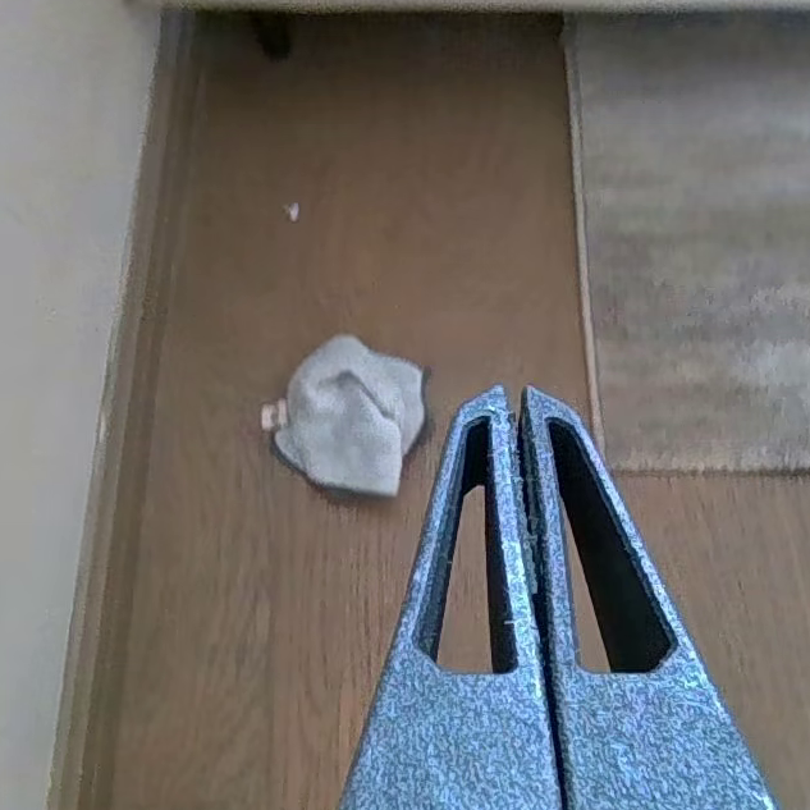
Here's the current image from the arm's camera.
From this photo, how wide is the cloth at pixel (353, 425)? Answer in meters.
About 0.116 m across.

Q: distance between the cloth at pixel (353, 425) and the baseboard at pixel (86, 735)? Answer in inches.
The distance is about 12.1 in.

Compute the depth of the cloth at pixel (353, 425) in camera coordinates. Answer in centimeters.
About 69.6 cm.

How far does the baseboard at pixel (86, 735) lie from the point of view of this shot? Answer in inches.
That's 23.7 in.

